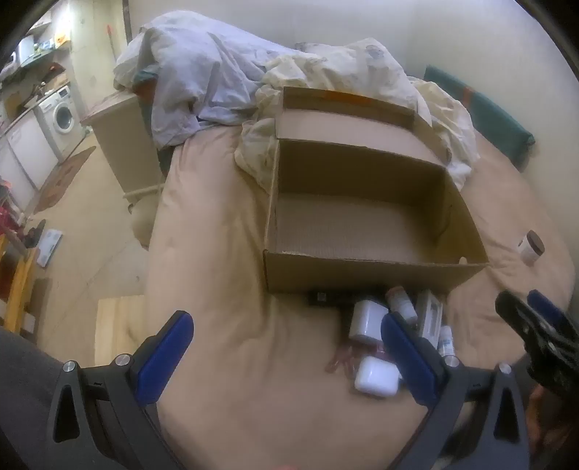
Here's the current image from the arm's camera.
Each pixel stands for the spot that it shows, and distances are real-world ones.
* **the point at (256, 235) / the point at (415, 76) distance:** 184.9 centimetres
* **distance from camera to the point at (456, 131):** 43.8 centimetres
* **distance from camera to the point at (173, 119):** 40.8 centimetres
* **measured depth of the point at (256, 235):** 32.3 centimetres
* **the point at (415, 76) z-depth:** 122.2 centimetres
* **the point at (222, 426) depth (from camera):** 16.7 centimetres
